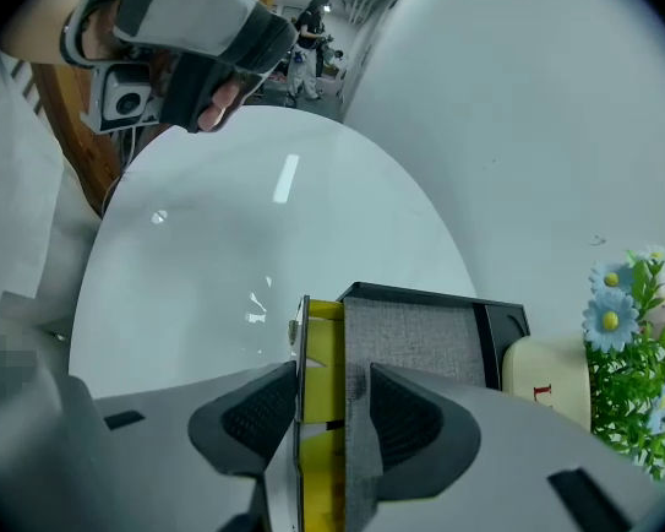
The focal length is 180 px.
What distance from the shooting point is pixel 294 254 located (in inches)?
8.13

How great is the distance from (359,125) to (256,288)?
5.538 ft

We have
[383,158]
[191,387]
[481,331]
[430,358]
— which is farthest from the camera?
[383,158]

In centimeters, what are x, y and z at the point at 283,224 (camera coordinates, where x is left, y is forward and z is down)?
(6.0, 22.0, -5.0)

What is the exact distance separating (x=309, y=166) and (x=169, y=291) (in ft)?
0.871

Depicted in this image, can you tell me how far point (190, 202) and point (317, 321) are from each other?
0.218m

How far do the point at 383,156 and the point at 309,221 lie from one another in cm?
29.0

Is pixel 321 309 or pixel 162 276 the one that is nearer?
pixel 321 309

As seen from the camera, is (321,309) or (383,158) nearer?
(321,309)

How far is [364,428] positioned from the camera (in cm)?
10.1

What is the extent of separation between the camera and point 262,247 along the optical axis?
199 mm

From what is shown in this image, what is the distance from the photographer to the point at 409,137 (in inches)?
23.38

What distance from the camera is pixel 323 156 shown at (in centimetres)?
31.4

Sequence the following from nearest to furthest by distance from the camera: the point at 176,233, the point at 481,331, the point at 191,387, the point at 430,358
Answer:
the point at 191,387 → the point at 430,358 → the point at 481,331 → the point at 176,233

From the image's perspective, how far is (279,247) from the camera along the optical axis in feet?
0.674

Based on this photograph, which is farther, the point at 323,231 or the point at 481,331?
the point at 323,231

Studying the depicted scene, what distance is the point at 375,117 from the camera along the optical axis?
1.001 meters

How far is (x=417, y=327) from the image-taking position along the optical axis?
13.1 cm

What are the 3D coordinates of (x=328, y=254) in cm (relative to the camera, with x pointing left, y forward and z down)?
(0.4, 22.0, -1.4)

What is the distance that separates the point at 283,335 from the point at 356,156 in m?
0.357

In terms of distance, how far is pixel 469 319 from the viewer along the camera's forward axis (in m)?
0.152

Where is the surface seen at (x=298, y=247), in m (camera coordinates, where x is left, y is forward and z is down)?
(0.040, 0.212, -0.022)

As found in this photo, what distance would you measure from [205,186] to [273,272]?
16.0cm
